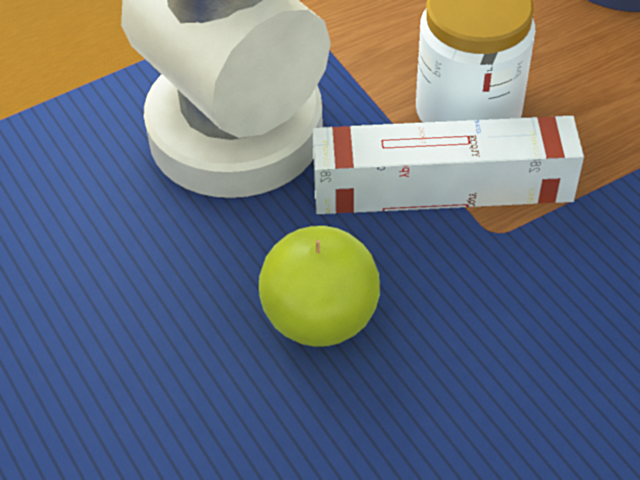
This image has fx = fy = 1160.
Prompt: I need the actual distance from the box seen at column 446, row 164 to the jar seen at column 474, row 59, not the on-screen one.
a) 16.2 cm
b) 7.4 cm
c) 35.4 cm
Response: b

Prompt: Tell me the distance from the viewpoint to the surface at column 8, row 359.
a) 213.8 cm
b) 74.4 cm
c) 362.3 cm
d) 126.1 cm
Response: b

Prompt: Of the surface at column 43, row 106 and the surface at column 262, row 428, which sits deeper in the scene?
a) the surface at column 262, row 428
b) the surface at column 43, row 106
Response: b

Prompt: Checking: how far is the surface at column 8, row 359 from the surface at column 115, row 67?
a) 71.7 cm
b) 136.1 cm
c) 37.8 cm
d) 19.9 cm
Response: a

